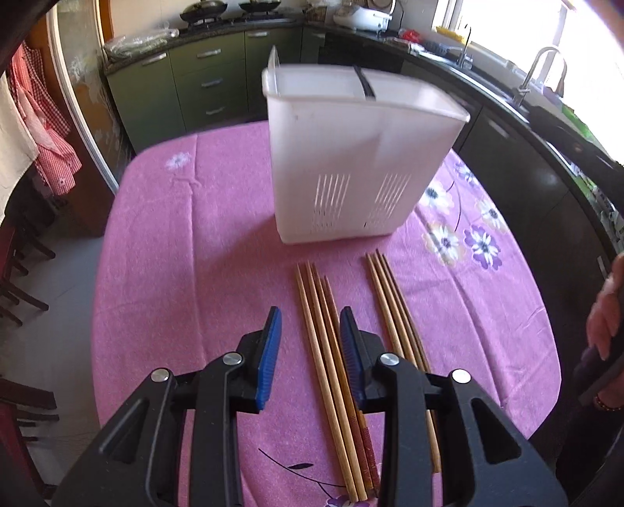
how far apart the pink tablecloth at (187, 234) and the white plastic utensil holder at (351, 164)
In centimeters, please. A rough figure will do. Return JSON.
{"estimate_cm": 19}
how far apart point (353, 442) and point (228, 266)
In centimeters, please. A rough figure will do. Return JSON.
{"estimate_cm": 20}
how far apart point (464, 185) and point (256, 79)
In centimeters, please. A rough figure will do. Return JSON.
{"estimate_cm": 158}
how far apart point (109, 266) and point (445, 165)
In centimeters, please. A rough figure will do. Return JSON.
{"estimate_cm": 52}
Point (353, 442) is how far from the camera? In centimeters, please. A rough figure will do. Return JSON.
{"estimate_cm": 16}
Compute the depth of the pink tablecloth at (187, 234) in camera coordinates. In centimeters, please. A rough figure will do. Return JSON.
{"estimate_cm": 24}
